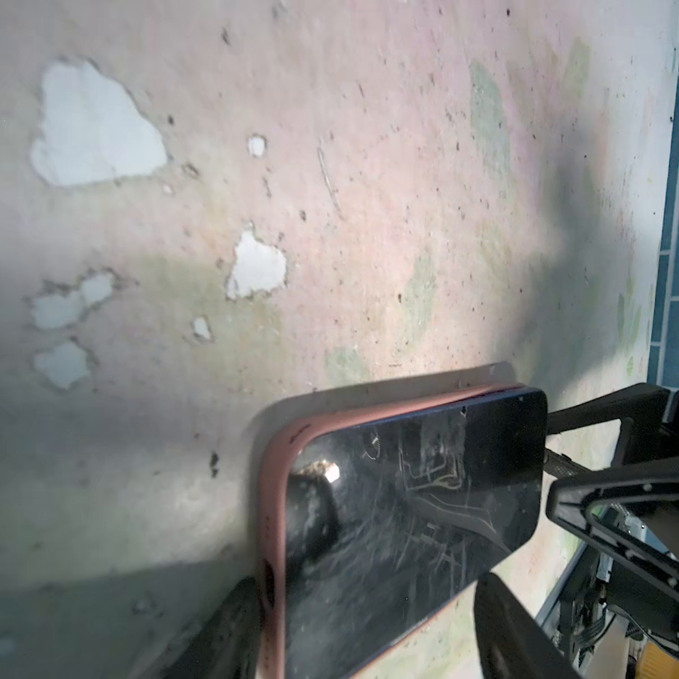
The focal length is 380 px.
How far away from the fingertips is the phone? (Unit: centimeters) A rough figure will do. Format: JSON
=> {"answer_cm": 3}
